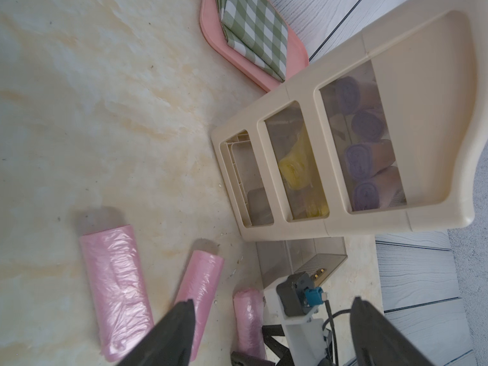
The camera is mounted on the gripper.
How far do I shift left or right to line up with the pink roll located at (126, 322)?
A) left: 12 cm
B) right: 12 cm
A
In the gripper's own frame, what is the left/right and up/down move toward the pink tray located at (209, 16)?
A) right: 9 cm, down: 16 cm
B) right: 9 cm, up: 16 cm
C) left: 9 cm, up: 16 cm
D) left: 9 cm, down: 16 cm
C
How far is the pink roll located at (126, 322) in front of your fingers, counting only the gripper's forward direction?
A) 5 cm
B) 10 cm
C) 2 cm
A
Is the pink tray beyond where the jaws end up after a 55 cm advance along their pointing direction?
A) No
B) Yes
A
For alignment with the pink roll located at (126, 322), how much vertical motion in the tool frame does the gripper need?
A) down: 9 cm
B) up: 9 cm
A
